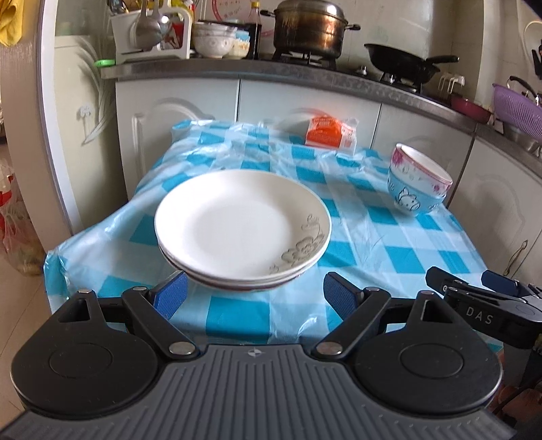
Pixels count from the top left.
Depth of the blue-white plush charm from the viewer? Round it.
The camera can't see the blue-white plush charm from here.
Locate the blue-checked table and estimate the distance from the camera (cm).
column 400, row 250, 29 cm
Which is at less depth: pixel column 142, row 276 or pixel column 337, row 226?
Of pixel column 142, row 276 and pixel column 337, row 226, the one in front from the camera's view is pixel column 142, row 276.
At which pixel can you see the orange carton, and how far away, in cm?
column 330, row 132, 54 cm
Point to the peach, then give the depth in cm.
There isn't a peach in this view.
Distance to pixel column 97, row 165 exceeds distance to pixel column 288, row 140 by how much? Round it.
How much farther pixel column 97, row 165 is than pixel column 288, row 140 from the camera: 10 cm.
